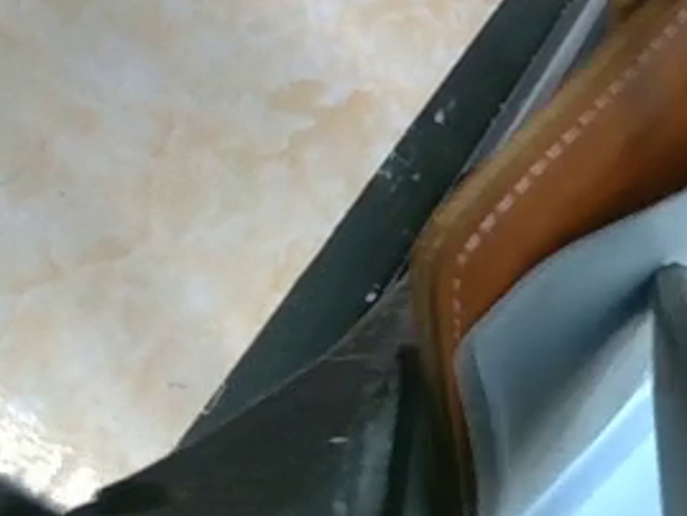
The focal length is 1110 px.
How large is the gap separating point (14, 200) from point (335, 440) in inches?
11.14

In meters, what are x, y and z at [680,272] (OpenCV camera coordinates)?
(0.041, 0.002, 0.131)

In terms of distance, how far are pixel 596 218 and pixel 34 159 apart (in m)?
0.267

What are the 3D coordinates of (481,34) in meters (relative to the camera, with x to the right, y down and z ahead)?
(0.064, -0.104, 0.506)

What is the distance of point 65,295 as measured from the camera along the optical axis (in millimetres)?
355

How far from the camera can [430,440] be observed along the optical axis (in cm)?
11.2

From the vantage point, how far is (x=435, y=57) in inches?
18.94

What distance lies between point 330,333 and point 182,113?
0.095 metres

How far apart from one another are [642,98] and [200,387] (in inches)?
10.73

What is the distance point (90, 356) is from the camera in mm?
356

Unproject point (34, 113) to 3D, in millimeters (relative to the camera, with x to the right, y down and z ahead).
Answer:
(-94, -46, 363)

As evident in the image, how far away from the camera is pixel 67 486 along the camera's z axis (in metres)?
0.343

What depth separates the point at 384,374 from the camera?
0.102 m

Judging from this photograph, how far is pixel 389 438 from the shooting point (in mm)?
94

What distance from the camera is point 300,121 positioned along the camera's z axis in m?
0.427

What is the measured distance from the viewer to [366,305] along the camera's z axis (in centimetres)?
43.1
